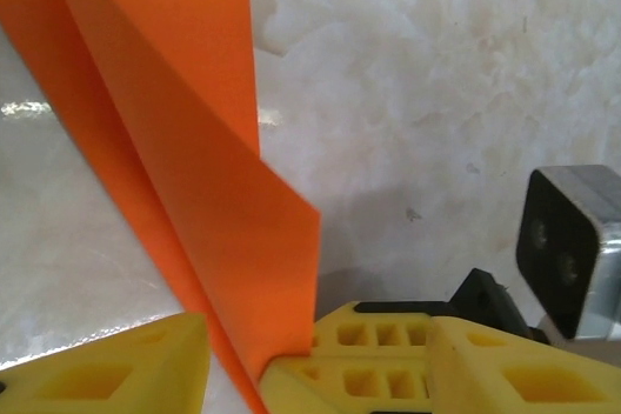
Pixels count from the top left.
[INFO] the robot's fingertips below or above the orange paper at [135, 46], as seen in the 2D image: below
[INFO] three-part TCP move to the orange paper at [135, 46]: left: 4.9 cm / up: 4.7 cm / forward: 5.6 cm
